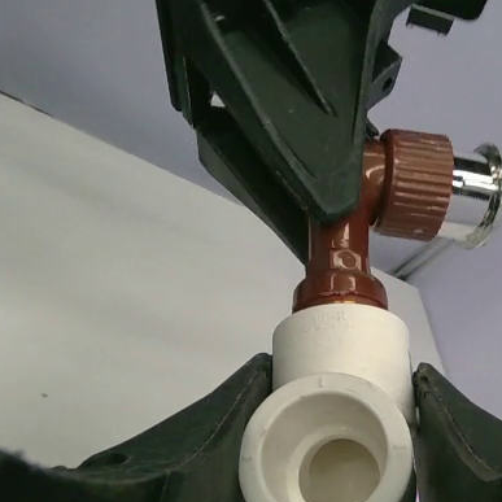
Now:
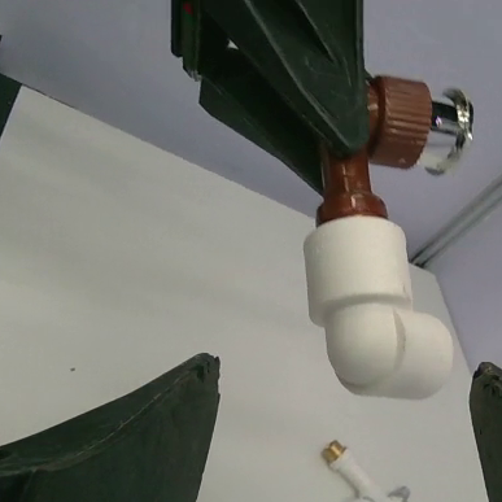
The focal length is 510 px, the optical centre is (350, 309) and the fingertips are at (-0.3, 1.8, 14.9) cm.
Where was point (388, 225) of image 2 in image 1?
[384, 315]
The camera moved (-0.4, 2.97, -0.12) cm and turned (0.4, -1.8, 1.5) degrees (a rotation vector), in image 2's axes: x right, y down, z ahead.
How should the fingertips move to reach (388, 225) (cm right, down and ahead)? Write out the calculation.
In image 1: (384, 315)
Lens distortion: small
Without the rotation = (384, 315) rotated by (-0.4, 1.8, -1.5) degrees = (400, 317)
Parallax in y = 317 - 225 = 92 px
Pixels from centre = 317 - 309 = 8 px
Depth = (focal length * move down - pixels from centre * move ahead) / parallax = (510 * 2.97 - 8 * (-0.12)) / 92 = (1514.7 - (-0.96)) / 92 = 1515.66 / 92 = 16.5 cm
Right of the camera = (x - centre x) * depth / focal length = (388 - 350) * 16.5 / 510 = 1.2 cm
Down from the camera = (y - centre y) * depth / focal length = (225 - 309) * 16.5 / 510 = -2.7 cm
From the fingertips = (right, down, depth) - fingertips = (1.2, -2.7, 16.5) - (-0.3, 1.8, 14.9) = (1.5, -4.5, 1.6) cm
Between the fingers? no
